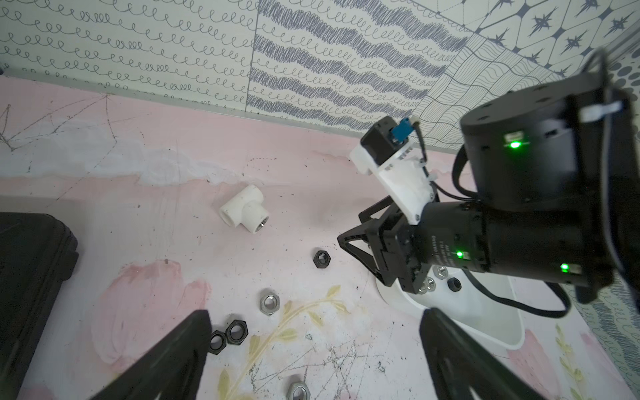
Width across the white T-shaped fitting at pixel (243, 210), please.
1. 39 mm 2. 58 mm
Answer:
2.
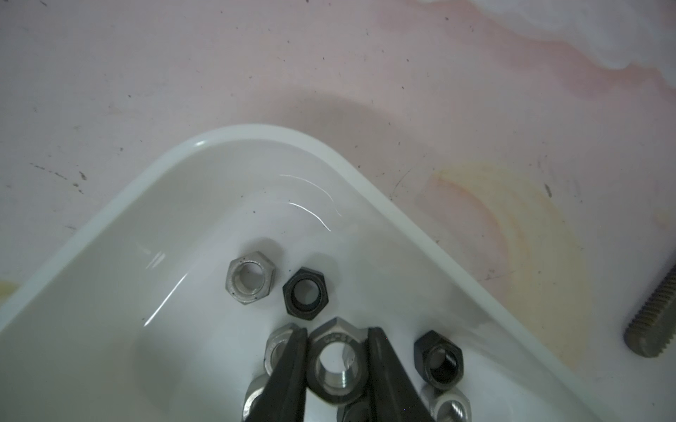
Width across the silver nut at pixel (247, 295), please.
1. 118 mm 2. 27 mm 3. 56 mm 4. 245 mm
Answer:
2.
